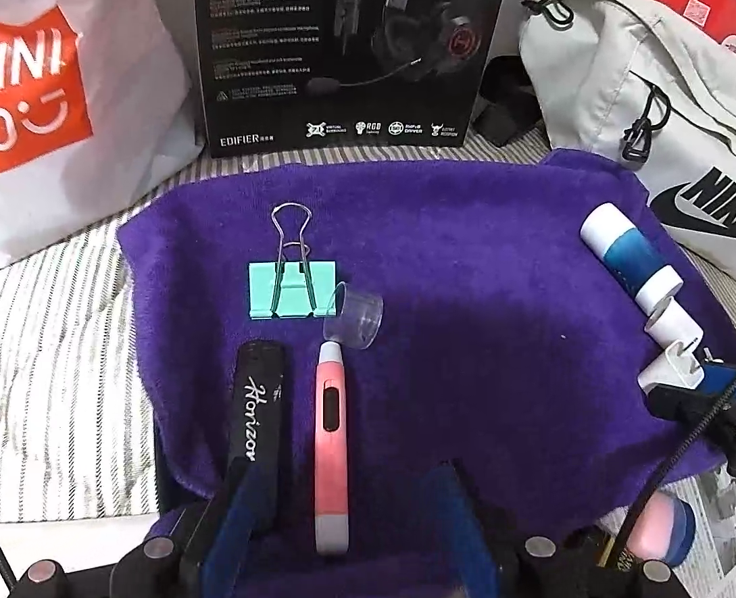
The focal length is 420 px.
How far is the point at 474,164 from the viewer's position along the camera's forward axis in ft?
0.834

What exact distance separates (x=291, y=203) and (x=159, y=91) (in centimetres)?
12.0

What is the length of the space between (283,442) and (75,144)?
7.57 inches

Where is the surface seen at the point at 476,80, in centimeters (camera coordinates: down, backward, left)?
(-17.8, -29.2, -8.7)

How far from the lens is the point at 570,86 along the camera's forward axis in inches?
11.28

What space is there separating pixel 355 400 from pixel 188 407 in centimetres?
7.1

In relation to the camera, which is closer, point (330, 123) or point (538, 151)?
point (330, 123)

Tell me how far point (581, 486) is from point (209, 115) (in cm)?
32.1

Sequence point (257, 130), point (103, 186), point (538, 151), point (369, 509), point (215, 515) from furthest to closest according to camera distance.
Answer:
point (538, 151) > point (257, 130) > point (103, 186) > point (369, 509) > point (215, 515)

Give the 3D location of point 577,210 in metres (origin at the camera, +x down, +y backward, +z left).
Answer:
(-0.070, -0.277, -0.155)

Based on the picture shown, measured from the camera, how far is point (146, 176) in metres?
0.248

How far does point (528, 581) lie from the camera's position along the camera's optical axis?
0.063 metres

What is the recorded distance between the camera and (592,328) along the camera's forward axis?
0.220 meters

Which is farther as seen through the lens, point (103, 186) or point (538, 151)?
point (538, 151)

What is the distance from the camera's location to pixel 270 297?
0.638 feet

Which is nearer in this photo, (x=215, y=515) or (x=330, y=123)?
(x=215, y=515)

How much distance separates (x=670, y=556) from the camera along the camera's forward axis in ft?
0.403

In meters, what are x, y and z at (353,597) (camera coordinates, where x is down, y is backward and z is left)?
(0.088, -0.100, 0.003)

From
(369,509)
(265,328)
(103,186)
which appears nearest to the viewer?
(369,509)

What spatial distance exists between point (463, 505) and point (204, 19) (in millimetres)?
287

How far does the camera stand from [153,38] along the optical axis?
0.612ft

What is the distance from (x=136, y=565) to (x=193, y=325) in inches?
5.00

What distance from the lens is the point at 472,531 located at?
7.9cm
